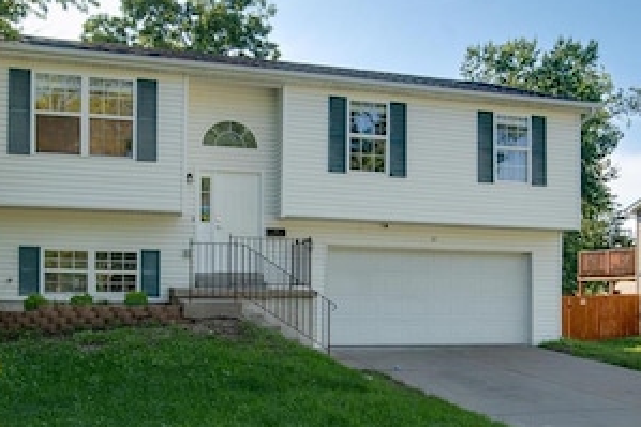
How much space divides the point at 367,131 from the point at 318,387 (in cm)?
697

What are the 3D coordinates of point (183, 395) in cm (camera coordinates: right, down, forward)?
(-129, 171, 572)

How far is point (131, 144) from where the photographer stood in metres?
10.8

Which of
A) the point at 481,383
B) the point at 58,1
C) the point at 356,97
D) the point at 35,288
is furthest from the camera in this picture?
the point at 58,1

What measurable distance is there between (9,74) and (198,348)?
6081 millimetres

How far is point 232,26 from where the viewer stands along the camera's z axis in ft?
78.9

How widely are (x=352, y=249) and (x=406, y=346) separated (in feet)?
7.22

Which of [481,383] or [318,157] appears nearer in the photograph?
[481,383]

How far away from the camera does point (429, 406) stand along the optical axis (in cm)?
627

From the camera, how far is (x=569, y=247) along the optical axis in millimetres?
28467

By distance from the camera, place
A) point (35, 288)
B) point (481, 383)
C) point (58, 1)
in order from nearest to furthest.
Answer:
point (481, 383), point (35, 288), point (58, 1)

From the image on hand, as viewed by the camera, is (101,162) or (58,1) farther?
(58,1)

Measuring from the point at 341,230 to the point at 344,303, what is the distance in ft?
4.69

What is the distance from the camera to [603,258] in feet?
77.0

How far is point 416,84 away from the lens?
41.5 ft

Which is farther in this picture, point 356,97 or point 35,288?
point 356,97

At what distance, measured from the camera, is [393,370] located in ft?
30.9

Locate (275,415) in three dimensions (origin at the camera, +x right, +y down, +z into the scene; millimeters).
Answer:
(-385, 1695, 5162)

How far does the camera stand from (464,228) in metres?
13.1

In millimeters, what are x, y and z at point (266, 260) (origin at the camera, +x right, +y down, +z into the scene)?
(-1026, 900, 11712)

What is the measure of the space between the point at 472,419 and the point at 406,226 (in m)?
7.00

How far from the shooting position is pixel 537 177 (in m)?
13.5

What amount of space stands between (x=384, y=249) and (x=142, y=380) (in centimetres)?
733
